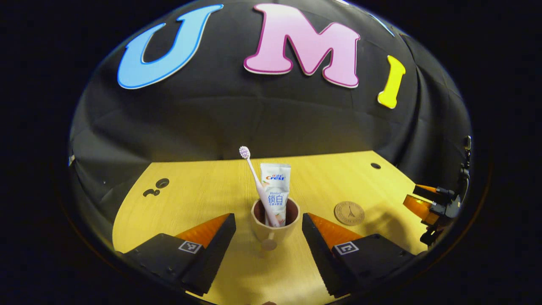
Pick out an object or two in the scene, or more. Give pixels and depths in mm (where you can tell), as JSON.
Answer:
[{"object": "round brown coaster", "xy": [349, 213], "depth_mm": 281}, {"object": "pink toothbrush", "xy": [254, 173]}, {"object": "white toothpaste tube", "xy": [275, 187], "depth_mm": 205}, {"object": "beige cup", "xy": [262, 230], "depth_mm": 175}]

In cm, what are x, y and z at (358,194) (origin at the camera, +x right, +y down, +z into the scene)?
(27.4, 13.8, 34.2)

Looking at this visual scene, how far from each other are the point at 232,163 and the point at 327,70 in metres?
0.456

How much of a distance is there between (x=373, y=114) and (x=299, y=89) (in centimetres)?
36.9

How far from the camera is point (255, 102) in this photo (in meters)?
0.329

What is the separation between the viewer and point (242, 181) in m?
0.388

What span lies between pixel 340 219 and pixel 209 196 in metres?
0.342

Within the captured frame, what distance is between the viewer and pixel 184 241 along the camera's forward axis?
66 mm

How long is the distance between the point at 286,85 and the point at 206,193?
38.9cm

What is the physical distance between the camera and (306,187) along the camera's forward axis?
0.377 m

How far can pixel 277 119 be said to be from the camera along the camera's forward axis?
0.379m

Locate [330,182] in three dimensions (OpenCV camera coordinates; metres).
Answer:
(0.194, 0.098, 0.400)

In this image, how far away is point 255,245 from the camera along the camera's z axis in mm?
212

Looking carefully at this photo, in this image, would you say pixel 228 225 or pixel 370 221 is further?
pixel 370 221

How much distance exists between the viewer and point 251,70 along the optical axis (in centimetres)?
26.0

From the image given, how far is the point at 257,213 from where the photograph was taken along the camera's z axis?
20.4 cm

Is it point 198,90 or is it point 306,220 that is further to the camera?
point 198,90

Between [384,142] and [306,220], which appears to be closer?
[306,220]
